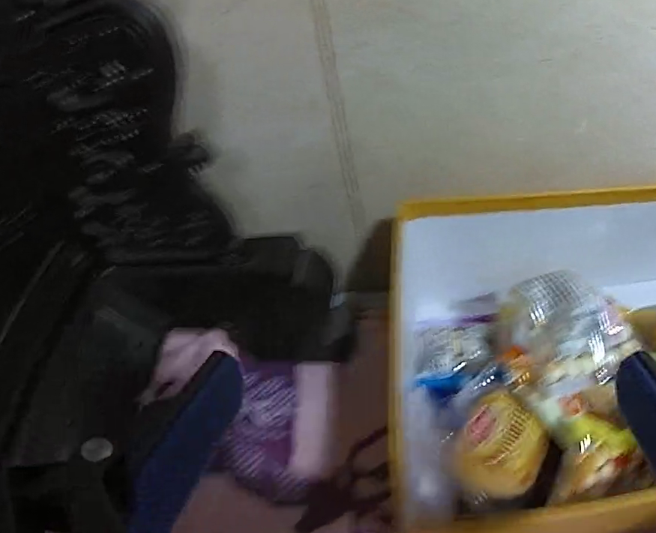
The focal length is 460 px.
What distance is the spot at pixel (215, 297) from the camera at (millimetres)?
350 mm

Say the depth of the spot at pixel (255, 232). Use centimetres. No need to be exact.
42 cm

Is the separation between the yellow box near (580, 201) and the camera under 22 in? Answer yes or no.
yes

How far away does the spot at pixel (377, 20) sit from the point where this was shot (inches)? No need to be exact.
11 in

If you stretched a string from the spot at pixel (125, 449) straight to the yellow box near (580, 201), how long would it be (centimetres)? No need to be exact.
33 cm

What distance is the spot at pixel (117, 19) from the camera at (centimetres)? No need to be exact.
21 cm

